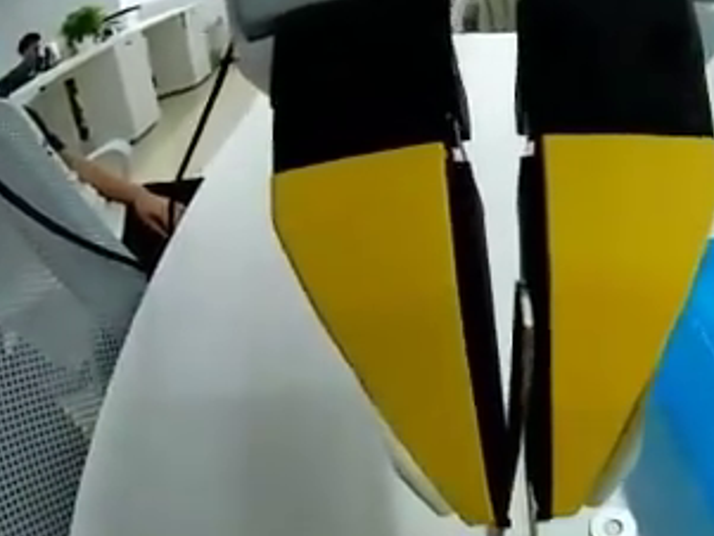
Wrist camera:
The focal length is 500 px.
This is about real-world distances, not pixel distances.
Q: If I drew a straight line from the spot at (233, 316) to the spot at (148, 36), how long would it be? Reply in plain English.
A: The distance from the spot at (233, 316) to the spot at (148, 36) is 4268 millimetres.
Q: At what distance from the camera does the spot at (233, 316) appear? Reply in plain English.
A: The spot at (233, 316) is at a depth of 257 millimetres.
Q: How far is the spot at (705, 485) from me, looking through this camera? Reply in plain English.
A: Measured from the camera, the spot at (705, 485) is 127 millimetres away.
Q: camera distance: the spot at (148, 36) less than the spot at (565, 515)? Reply YES or NO.
A: NO
Q: Guess how far the spot at (115, 525) is from the lens. Reply in plain English.
A: From where the picture was taken, the spot at (115, 525) is about 171 millimetres away.
